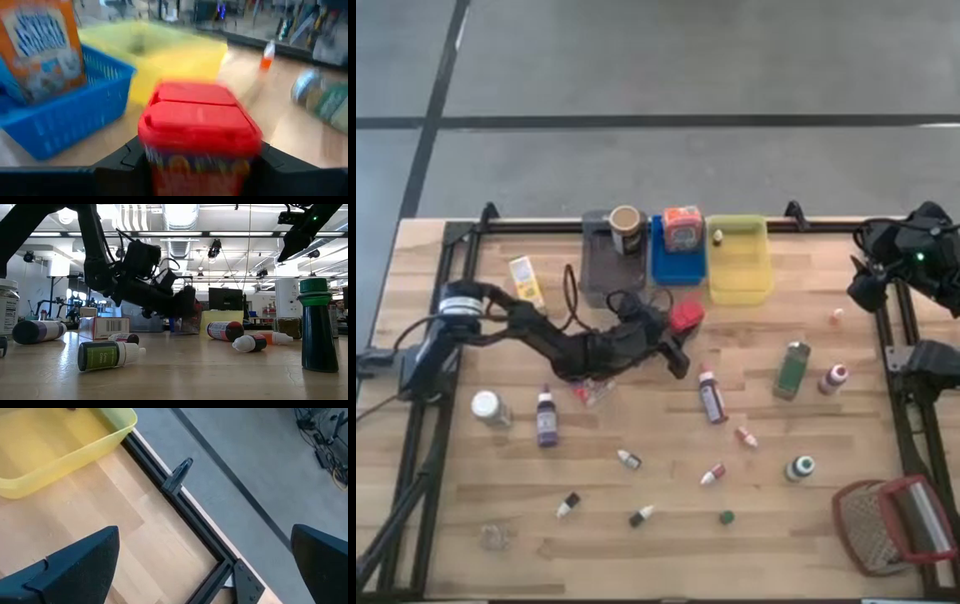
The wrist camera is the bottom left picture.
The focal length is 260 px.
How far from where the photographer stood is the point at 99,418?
38.9 cm

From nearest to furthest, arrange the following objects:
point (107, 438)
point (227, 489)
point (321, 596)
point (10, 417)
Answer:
1. point (321, 596)
2. point (107, 438)
3. point (10, 417)
4. point (227, 489)

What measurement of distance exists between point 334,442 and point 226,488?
5.692ft

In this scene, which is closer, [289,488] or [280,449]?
[289,488]

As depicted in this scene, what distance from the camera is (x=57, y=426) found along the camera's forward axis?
1.178 ft

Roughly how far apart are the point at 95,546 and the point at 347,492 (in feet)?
9.021

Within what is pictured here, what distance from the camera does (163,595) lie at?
333 millimetres

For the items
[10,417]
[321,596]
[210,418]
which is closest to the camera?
[321,596]

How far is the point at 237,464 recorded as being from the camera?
5.873ft

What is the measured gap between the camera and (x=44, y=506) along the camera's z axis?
0.310m

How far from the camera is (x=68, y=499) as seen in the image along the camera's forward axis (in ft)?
1.071

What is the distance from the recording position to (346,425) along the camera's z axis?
2823mm

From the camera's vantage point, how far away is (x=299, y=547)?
0.329 ft

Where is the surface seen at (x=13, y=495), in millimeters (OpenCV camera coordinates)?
(-172, -12, 285)

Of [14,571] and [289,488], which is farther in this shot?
[289,488]

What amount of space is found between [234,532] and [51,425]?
131.0cm

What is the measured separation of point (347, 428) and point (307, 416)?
2.520ft

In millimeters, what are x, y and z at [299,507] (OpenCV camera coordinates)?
(941, 8, 1894)

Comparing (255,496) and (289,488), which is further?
(289,488)

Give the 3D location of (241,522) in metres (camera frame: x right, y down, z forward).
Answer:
(0.419, 0.104, 1.580)

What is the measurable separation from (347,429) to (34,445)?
337.2 cm

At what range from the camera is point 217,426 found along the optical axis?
1.860 metres

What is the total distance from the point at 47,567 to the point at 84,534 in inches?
10.17
